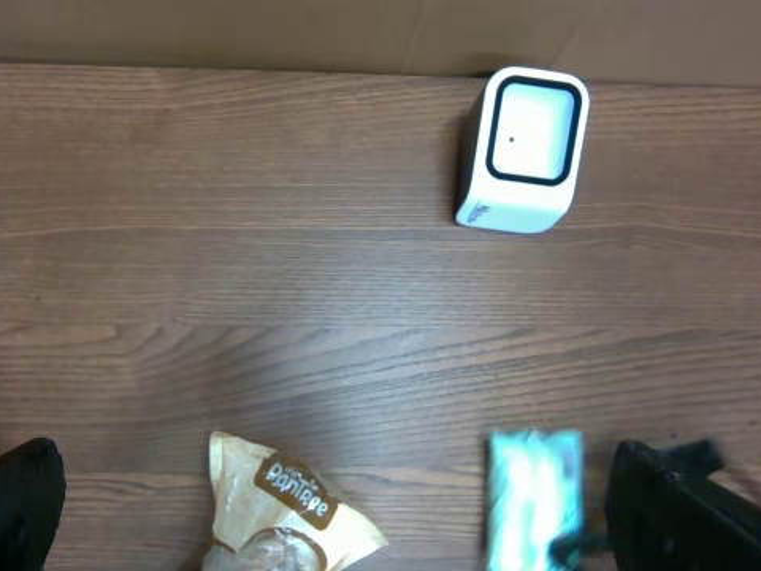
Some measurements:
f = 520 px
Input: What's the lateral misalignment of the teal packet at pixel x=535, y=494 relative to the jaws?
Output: 0.178 meters to the right.
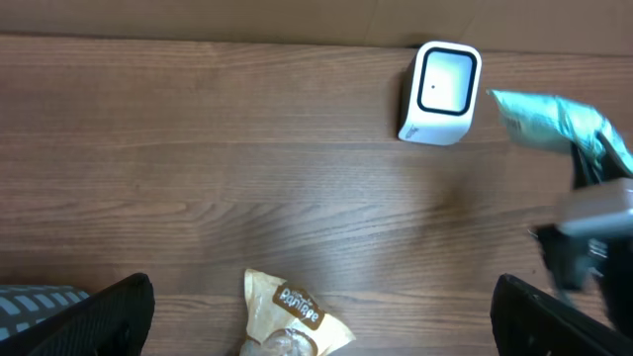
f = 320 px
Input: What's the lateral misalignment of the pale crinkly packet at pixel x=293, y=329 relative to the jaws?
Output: 0.030 meters to the left.
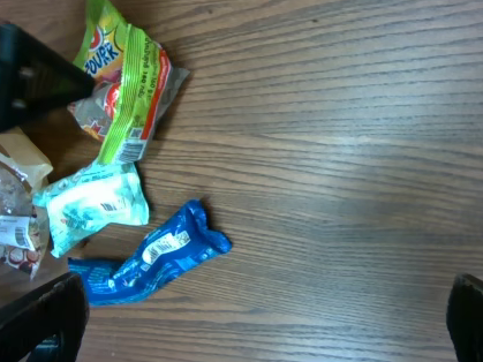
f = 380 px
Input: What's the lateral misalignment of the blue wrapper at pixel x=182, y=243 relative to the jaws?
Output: 0.075 meters to the left.
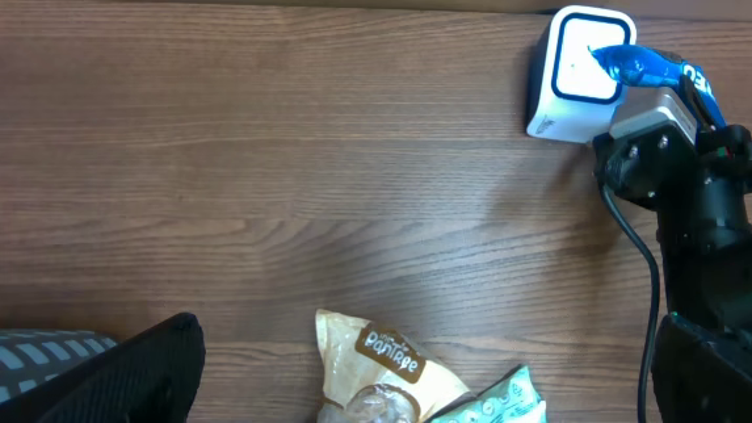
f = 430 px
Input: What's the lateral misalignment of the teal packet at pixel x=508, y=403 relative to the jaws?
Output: 0.082 meters to the right.
